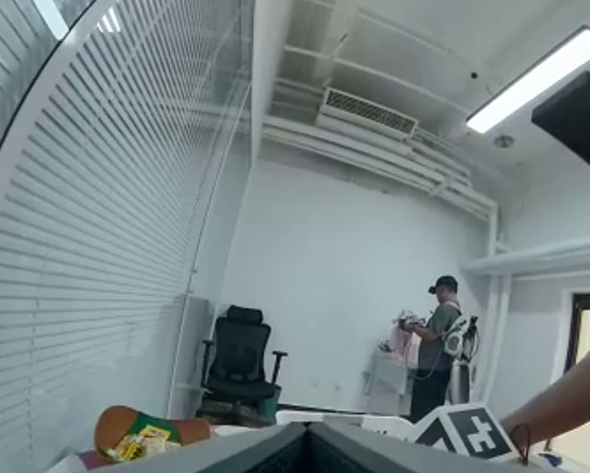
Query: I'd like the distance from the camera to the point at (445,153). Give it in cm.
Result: Estimated at 288.1 centimetres.
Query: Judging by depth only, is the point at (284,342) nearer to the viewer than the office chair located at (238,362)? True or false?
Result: False
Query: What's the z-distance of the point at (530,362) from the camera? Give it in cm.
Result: Approximately 205.3 centimetres.
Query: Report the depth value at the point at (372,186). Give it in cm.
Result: It's 316.9 centimetres away.
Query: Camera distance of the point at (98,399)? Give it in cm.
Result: Estimated at 53.3 centimetres.
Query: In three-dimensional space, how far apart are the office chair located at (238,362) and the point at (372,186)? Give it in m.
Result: The distance is about 2.445 metres.
